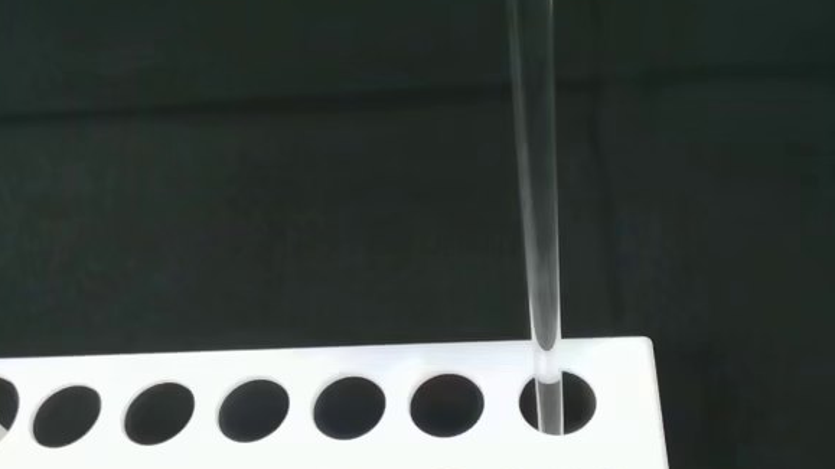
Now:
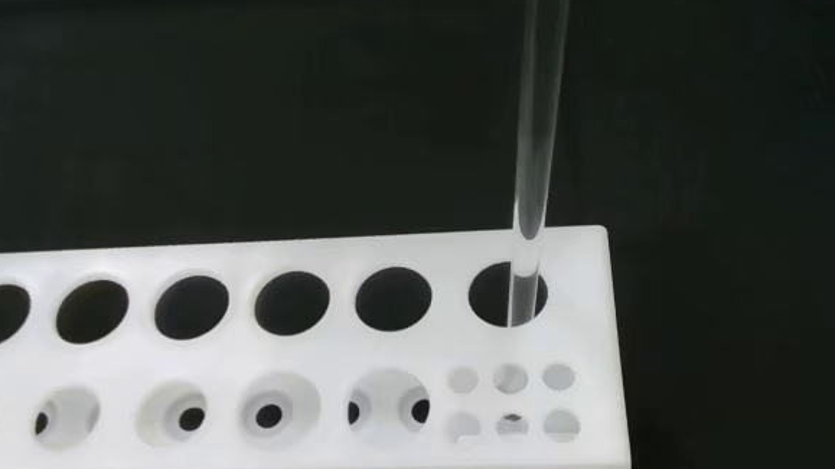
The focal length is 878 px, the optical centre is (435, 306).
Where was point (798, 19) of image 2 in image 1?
[827, 132]
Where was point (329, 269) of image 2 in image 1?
[385, 374]
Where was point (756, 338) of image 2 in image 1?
[797, 444]
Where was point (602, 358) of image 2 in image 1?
[650, 468]
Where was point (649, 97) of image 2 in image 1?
[685, 205]
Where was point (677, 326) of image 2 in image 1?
[718, 431]
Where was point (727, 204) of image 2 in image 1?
[764, 310]
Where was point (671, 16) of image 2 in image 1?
[704, 129]
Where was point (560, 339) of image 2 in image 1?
[609, 448]
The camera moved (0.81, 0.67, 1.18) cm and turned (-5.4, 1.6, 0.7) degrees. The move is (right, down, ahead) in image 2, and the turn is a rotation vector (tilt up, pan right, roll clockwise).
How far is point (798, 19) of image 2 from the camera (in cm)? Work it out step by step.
Same point in image 1: (827, 132)
Lens distortion: small
Without the rotation = (827, 132) rotated by (5.4, -1.6, -0.7) degrees = (804, 42)
Disparity in y = 42 − 19 = 23 px
Pixels from centre = 42 − 306 = -264 px
Depth = (focal length × move down − pixels from centre × move ahead) ÷ disparity = (878 × 0.67 − (-264) × 1.18) ÷ 23 = (588.26 − (-311.52)) ÷ 23 = 899.78 ÷ 23 = 39.1 cm
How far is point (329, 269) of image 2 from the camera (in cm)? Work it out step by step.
Same point in image 1: (385, 374)
Lens distortion: small
Without the rotation = (385, 374) rotated by (5.4, -1.6, -0.7) degrees = (361, 292)
Disparity in x = 361 − 329 = 32 px
Pixels from centre = 361 − 435 = -74 px
Depth = (focal length × move right − pixels from centre × move ahead) ÷ disparity = (878 × 0.81 − (-74) × 1.18) ÷ 32 = (711.18 − (-87.32)) ÷ 32 = 798.5 ÷ 32 = 25.0 cm
